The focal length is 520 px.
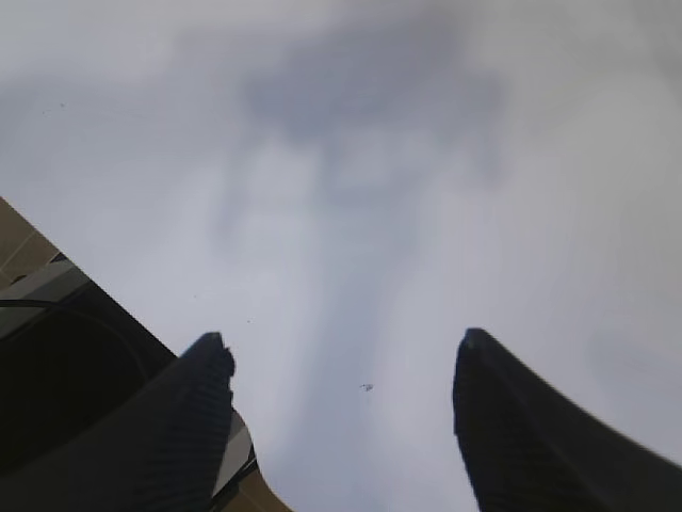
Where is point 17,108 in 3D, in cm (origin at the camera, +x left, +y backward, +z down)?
(22.8, -36.9, -8.9)

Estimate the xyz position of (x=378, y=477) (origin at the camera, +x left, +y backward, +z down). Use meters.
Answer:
(-0.025, -0.363, 0.167)

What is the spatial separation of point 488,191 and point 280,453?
23.1cm

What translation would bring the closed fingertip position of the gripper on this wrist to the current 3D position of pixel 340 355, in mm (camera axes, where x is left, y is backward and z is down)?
(1, -242, 58)

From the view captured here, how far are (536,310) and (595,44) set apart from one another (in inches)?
7.34

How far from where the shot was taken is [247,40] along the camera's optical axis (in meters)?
0.36

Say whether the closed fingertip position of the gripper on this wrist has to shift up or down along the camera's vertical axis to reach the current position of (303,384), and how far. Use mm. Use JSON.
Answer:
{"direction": "down", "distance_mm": 78}

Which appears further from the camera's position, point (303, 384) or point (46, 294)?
point (46, 294)

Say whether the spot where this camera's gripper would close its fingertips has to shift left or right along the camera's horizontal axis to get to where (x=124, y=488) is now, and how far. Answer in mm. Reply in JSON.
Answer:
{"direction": "left", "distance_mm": 25}

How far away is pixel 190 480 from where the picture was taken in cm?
9.0

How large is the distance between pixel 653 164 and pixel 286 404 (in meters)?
0.30

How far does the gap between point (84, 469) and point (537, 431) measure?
2.45 inches

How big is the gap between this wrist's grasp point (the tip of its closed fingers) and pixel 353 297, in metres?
0.24

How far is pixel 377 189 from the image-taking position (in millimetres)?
362

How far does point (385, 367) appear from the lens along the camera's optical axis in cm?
36.2

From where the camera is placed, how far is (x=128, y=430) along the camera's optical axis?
3.00 inches

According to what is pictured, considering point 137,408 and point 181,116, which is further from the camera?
point 181,116

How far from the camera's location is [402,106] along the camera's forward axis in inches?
14.26

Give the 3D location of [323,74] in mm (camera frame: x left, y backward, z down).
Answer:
(14, -364, -112)

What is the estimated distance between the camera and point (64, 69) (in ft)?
1.21

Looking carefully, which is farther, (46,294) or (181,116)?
(46,294)

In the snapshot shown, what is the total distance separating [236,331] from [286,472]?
0.10 metres

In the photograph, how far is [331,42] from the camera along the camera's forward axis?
0.36 m

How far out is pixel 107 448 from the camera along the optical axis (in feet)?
0.23

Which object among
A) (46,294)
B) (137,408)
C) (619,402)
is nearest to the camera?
(137,408)

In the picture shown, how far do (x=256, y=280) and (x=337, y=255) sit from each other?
59 millimetres

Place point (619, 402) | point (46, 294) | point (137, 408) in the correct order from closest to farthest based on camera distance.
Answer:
point (137, 408) → point (619, 402) → point (46, 294)
